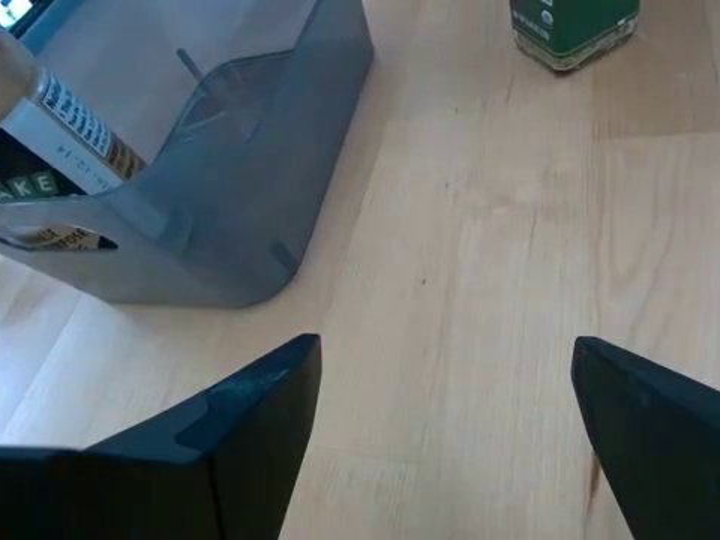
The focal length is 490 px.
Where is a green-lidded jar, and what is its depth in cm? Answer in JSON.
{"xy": [567, 29], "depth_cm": 20.9}
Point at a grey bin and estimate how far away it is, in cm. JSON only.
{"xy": [207, 222], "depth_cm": 16.2}
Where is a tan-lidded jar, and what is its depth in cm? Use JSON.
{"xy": [6, 140], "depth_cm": 15.7}
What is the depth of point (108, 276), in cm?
19.6
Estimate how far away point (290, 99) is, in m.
0.189
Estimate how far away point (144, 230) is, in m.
0.153
